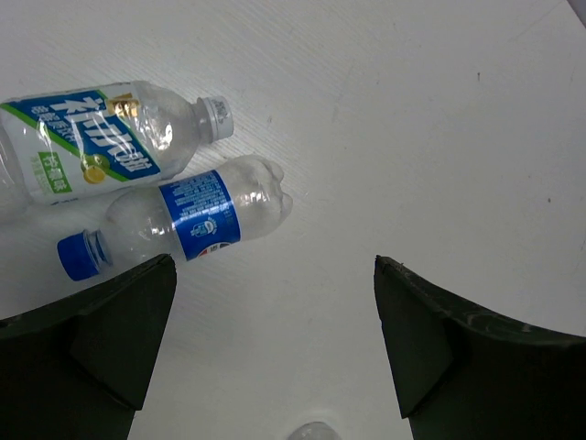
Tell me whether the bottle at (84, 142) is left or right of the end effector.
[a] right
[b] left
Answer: b
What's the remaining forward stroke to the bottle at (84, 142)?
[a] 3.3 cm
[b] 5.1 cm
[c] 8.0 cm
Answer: c
